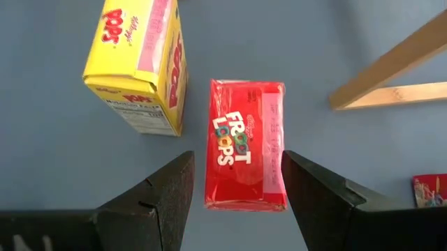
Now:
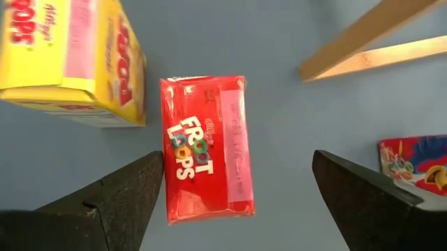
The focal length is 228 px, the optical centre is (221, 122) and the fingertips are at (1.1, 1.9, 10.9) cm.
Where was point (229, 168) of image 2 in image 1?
[266, 161]
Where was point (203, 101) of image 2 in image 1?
[247, 100]
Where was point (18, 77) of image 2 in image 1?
[102, 67]
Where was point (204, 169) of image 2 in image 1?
[242, 158]
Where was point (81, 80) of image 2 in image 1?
[149, 73]
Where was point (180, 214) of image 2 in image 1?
[217, 198]
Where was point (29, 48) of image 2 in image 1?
[114, 46]
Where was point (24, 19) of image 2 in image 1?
[114, 25]
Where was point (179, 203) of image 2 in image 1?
[217, 187]
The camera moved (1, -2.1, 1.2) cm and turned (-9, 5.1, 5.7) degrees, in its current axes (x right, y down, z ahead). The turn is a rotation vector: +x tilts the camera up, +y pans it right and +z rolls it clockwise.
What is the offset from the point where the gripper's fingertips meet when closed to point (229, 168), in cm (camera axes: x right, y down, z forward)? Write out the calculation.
In image 1: (266, 161)
Lens distortion: small
With the camera's turn undone = (266, 161) rotated by (9, -5.1, -5.7) degrees = (247, 121)
Shift in y = 121 - 168 = -47 px
Pixels from centre = 121 - 122 = -1 px
Depth = (focal length · move down - pixels from centre · move ahead) / shift = (228 · (-2.1) - (-1) · 1.2) / (-47) = (-478.8 - (-1.2)) / (-47) = -477.6 / (-47) = 10.2 cm
Right of the camera = (x - centre x) · depth / focal length = (229 - 221) · 10.2 / 228 = 0.4 cm
Down from the camera = (y - centre y) · depth / focal length = (168 - 122) · 10.2 / 228 = 2.1 cm
Offset = (right, down, depth) - fingertips = (0.4, 2.1, 10.2) - (1.1, 1.9, 10.9) = (-0.7, 0.2, -0.7) cm
If I closed now, would that point be between the fingertips? yes
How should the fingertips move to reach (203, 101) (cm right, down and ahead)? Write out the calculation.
In image 1: (247, 100)
Lens distortion: small
With the camera's turn undone = (247, 100) rotated by (9, -5.1, -5.7) degrees = (223, 62)
Shift in y = 62 - 101 = -39 px
Pixels from centre = 62 - 122 = -60 px
Depth = (focal length · move down - pixels from centre · move ahead) / shift = (228 · (-2.1) - (-60) · 1.2) / (-39) = (-478.8 - (-72)) / (-39) = -406.8 / (-39) = 10.4 cm
Right of the camera = (x - centre x) · depth / focal length = (203 - 221) · 10.4 / 228 = -0.8 cm
Down from the camera = (y - centre y) · depth / focal length = (101 - 122) · 10.4 / 228 = -1.0 cm
Offset = (right, down, depth) - fingertips = (-0.8, -1.0, 10.4) - (1.1, 1.9, 10.9) = (-1.9, -2.9, -0.5) cm
If I closed now, would that point be between the fingertips? no
